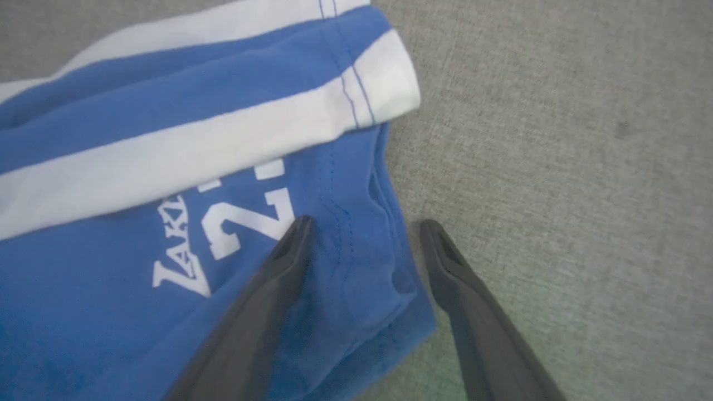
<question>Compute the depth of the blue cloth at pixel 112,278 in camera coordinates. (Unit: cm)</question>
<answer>The depth is 8.9 centimeters.</answer>
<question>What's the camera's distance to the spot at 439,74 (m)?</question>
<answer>About 0.103 meters from the camera.</answer>
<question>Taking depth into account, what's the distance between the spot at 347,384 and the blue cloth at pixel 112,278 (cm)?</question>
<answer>Around 8.6 centimeters.</answer>
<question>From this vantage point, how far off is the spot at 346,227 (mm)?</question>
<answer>Maybe 86 millimeters.</answer>
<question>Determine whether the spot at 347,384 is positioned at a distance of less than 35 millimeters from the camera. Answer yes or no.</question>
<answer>no</answer>
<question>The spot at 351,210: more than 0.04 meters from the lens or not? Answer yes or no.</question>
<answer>yes</answer>
